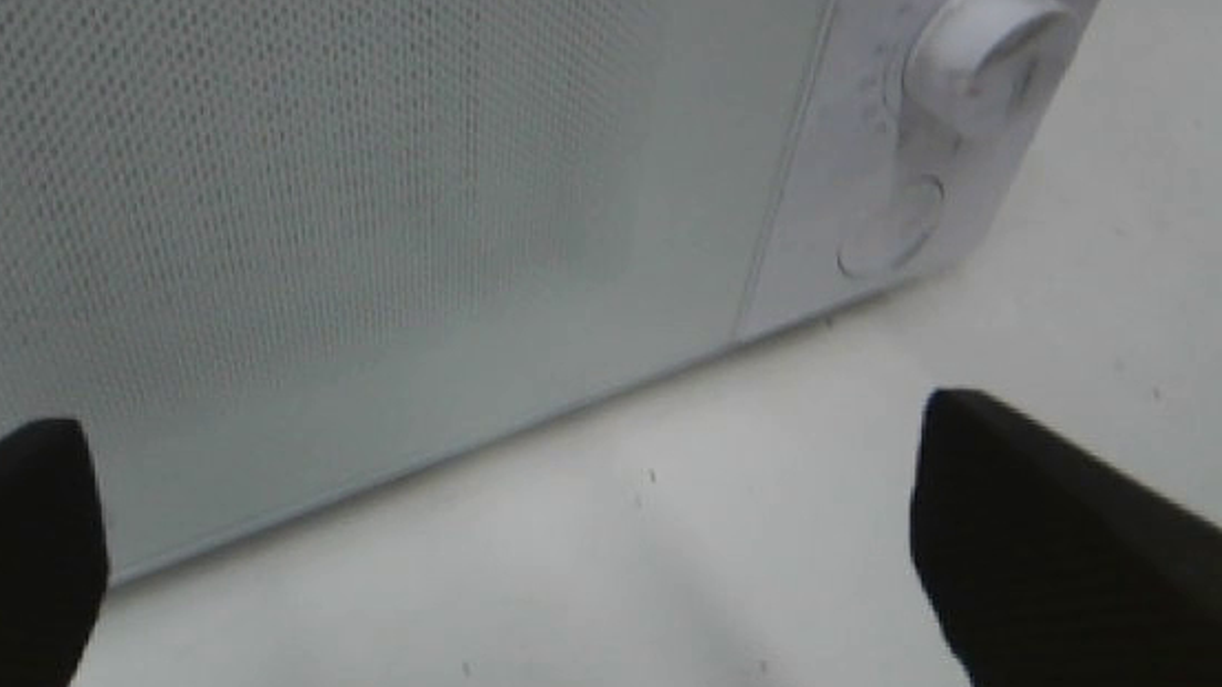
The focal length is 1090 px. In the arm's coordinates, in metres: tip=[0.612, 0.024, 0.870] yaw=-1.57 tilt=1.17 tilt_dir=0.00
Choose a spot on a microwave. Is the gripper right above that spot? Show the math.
Microwave: pixel (306, 127)
Where the gripper would land: below the picture
Error right in the picture ≈ -0.036 m
Error up in the picture ≈ 0.091 m
Picture right, in the arm's axes = (cos(yaw), sin(yaw)) = (cos(-1.57), sin(-1.57)) = (0.001, -1.000)
Picture up, in the arm's axes = (-sin(yaw), cos(yaw)) = (1.000, 0.001)
Move = error right · picture right + error up · picture up = -0.036 · (0.001, -1.000) + 0.091 · (1.000, 0.001) = (0.091, 0.036) m
Target = tip + move = (0.612, 0.024) + (0.091, 0.036) = (0.703, 0.060) m
Distance to move = √(0.091² + 0.036²) = 0.098 m
Lined up (within 0.02 m)? 0.098 ≥ 0.02, so no
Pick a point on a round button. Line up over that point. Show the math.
Round button: pixel (953, 76)
Where the gripper would land: below the picture
Error right in the picture ≈ 0.108 m
Error up in the picture ≈ 0.152 m
Picture right, in the arm's axes = (cos(yaw), sin(yaw)) = (cos(-1.57), sin(-1.57)) = (0.001, -1.000)
Picture up, in the arm's axes = (-sin(yaw), cos(yaw)) = (1.000, 0.001)
Move = error right · picture right + error up · picture up = 0.108 · (0.001, -1.000) + 0.152 · (1.000, 0.001) = (0.152, -0.108) m
Target = tip + move = (0.612, 0.024) + (0.152, -0.108) = (0.764, -0.084) m
Distance to move = √(0.152² + (-0.108)²) = 0.186 m
Lined up already (within 0.02 m)? 0.186 ≥ 0.02, so no
